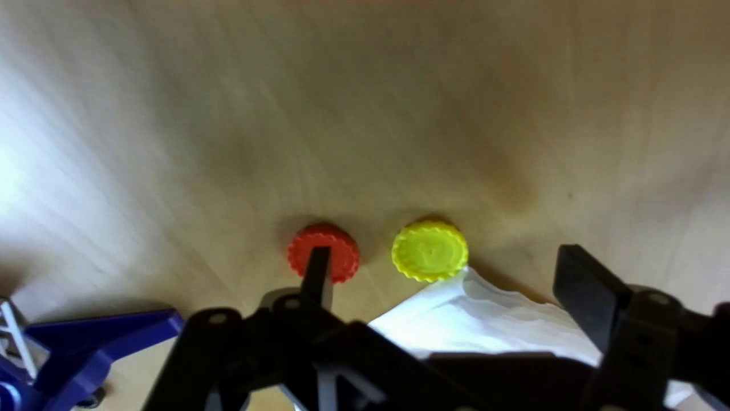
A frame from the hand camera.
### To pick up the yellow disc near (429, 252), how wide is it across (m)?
0.032 m.

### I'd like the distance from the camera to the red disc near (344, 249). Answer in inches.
7.2 in.

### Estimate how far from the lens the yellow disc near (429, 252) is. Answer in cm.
17.9 cm.

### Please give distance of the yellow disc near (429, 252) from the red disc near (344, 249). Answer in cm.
3.7 cm.

